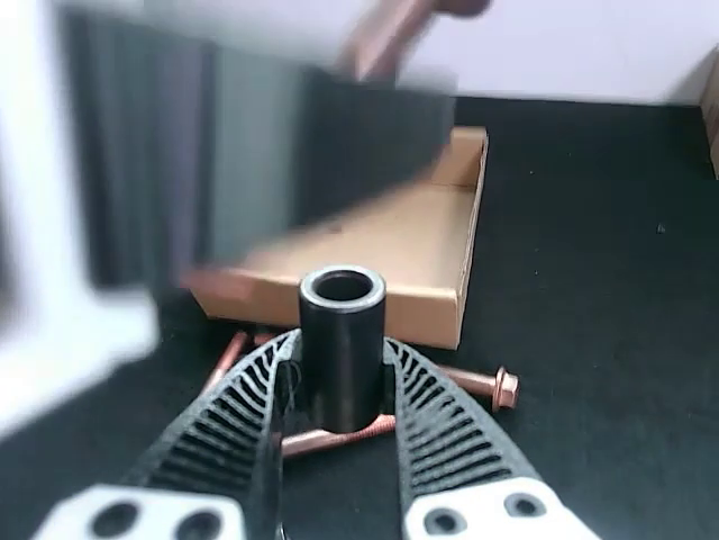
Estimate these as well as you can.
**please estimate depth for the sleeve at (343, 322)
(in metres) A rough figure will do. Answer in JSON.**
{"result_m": 0.11}

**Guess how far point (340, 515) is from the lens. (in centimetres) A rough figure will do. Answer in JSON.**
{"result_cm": 23}

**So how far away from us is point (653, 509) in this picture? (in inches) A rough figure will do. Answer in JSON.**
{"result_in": 8}

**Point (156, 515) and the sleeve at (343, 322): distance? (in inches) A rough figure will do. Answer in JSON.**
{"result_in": 2}

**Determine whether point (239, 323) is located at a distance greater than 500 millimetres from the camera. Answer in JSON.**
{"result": false}

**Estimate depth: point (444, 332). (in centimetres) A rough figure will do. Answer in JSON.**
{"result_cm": 27}

